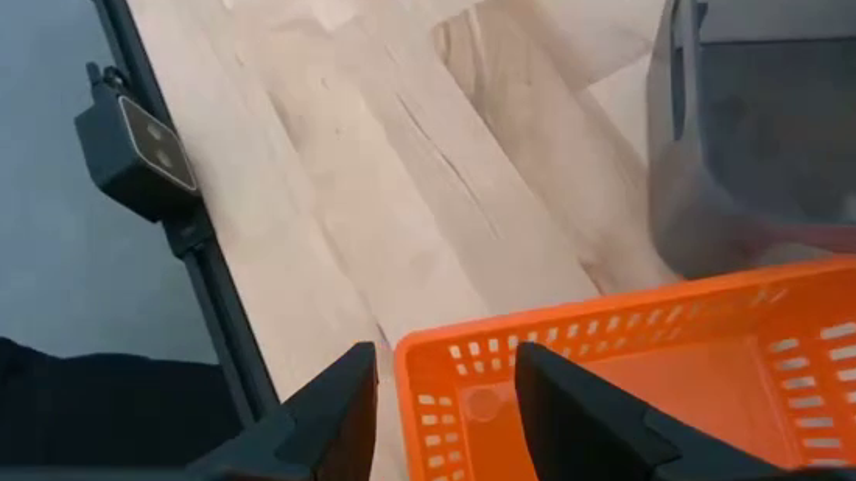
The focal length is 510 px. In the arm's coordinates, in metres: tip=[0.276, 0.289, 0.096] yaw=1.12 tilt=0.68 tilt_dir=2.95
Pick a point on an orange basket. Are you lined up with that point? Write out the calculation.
Orange basket: pixel (760, 351)
Where the gripper would land if lowered straight down: (487, 394)
Error right in the picture ≈ 0.108 m
Error up in the picture ≈ 0.016 m
Picture right, in the arm's axes = (cos(yaw), sin(yaw)) = (cos(1.12), sin(1.12)) = (0.436, 0.900)
Picture up, in the arm's axes = (-sin(yaw), cos(yaw)) = (-0.900, 0.436)
Move = error right · picture right + error up · picture up = 0.108 · (0.436, 0.900) + 0.016 · (-0.900, 0.436) = (0.033, 0.104) m
Target = tip + move = (0.276, 0.289) + (0.033, 0.104) = (0.309, 0.393) m
Length of the move = √(0.033² + 0.104²) = 0.109 m
Lined up (within 0.02 m)? 0.109 ≥ 0.02, so no
